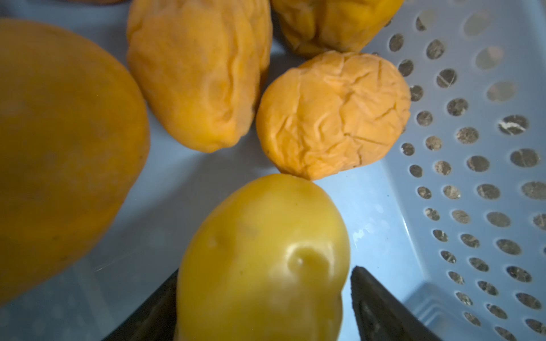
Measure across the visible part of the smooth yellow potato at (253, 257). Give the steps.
Actual size: about 6.3 cm
Edges: (183, 257), (350, 257)
Size in pixels = 350 - 183 = 167 px
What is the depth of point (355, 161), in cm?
8.6
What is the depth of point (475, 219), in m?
0.10
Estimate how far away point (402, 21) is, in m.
0.10
